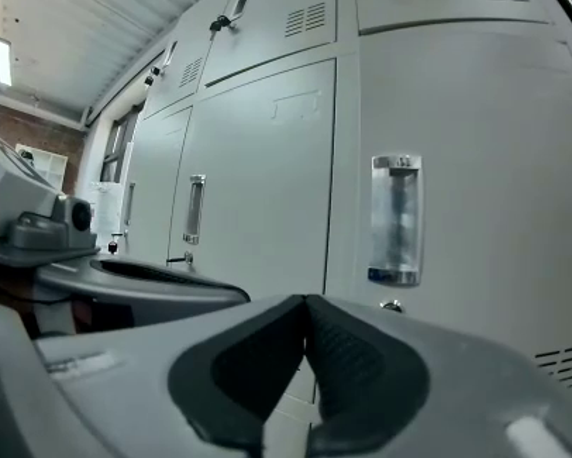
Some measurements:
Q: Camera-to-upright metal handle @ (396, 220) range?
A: 7.0 inches
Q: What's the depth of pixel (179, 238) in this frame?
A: 13.8 inches
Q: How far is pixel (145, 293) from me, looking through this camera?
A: 3.4 inches
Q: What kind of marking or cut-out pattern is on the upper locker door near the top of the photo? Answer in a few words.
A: Rows of short slanted slots
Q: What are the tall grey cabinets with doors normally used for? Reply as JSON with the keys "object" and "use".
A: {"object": "grey cabinets", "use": "storing belongings or supplies securely"}
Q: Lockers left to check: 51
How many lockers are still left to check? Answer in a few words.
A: 51 lockers
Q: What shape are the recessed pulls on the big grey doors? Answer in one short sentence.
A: They are tall, narrow rectangles.
